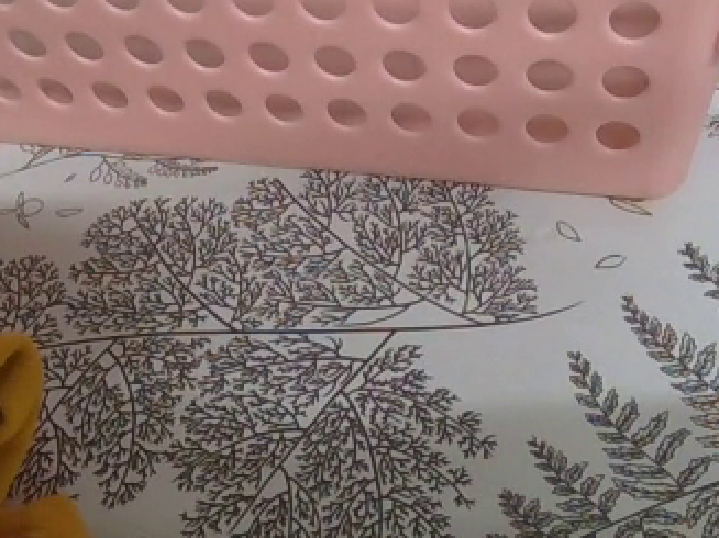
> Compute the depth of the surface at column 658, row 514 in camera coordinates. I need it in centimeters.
Approximately 15.2 cm.
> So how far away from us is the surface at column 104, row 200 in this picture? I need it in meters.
0.218 m from the camera.
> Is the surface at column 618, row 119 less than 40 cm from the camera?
Yes
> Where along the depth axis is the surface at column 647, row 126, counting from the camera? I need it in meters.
Its depth is about 0.172 m.
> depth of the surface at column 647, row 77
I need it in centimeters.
It's 16.1 cm away.
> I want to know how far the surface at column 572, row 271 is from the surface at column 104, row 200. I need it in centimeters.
11.7 cm
